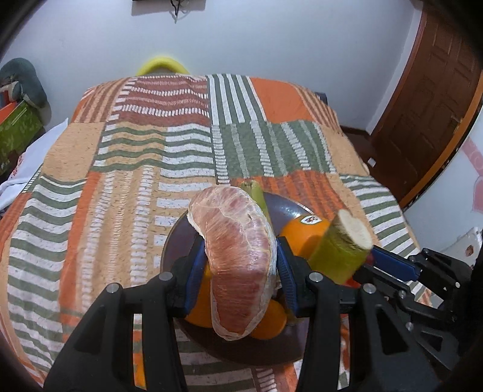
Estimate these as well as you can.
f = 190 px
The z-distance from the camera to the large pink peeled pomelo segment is one hundred three millimetres.
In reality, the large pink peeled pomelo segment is forty-one millimetres wide.
